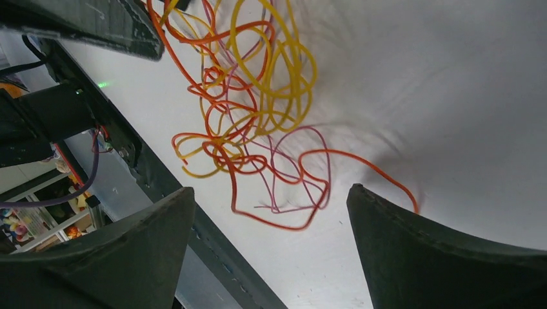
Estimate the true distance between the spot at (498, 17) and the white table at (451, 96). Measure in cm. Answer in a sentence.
The actual distance between the spot at (498, 17) and the white table at (451, 96) is close to 2.9 centimetres.

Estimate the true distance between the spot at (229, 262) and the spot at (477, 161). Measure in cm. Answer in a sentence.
The actual distance between the spot at (229, 262) and the spot at (477, 161) is close to 30.6 centimetres.

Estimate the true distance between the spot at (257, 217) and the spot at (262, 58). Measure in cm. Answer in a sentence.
The actual distance between the spot at (257, 217) and the spot at (262, 58) is close to 14.3 centimetres.

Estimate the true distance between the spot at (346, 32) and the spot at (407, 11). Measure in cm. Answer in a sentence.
The actual distance between the spot at (346, 32) and the spot at (407, 11) is close to 2.5 centimetres.

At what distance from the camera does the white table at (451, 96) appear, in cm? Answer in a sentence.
Looking through the camera, the white table at (451, 96) is about 10.7 centimetres away.

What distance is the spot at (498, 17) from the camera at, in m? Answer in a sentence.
The spot at (498, 17) has a depth from the camera of 0.087 metres.

